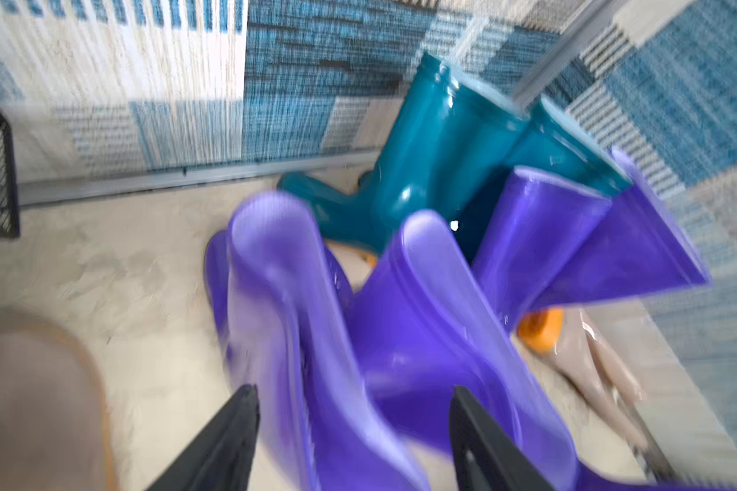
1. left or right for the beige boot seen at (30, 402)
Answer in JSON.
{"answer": "left"}
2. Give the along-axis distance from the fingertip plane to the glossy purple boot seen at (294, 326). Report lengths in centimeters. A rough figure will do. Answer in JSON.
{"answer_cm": 4}
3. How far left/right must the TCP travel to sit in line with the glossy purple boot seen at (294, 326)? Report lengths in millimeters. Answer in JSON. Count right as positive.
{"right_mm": -28}
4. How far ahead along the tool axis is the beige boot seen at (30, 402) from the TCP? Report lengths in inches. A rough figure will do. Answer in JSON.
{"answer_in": 4}
